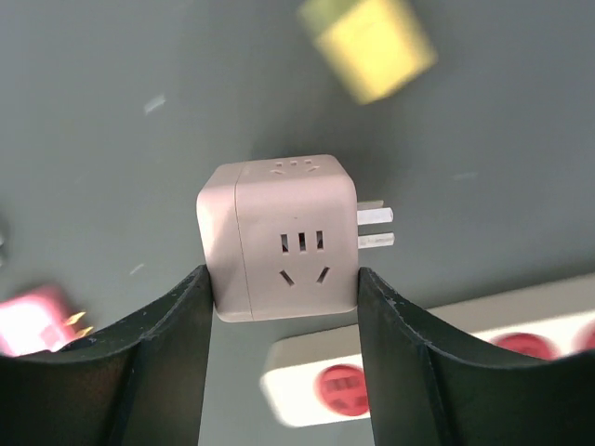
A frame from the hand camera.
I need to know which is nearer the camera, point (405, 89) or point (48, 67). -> point (405, 89)
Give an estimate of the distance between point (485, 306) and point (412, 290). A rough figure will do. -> 39 millimeters
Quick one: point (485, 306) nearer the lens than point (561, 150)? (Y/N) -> N
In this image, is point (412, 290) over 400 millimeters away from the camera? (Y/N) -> N
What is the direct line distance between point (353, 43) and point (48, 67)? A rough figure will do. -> 175 millimeters
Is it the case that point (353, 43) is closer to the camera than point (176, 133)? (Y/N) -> Y
